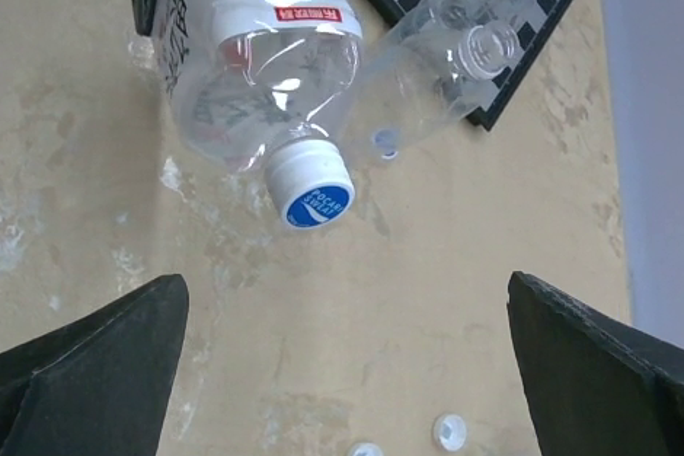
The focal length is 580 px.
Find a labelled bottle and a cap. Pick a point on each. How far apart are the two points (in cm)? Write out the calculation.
Labelled bottle: pixel (258, 35), depth ≈ 20.8 cm
Cap: pixel (309, 184), depth ≈ 20.1 cm
Gap across the image ≈ 5.8 cm
Depth gap = 20.8 − 20.1 = 0.7 cm
Straight-line distance = √(gap across the image² + depth gap²) = √(5.8² + 0.7²) = 5.8 cm
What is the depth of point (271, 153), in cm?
21.2
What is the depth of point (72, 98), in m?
0.39
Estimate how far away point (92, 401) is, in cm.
9.5
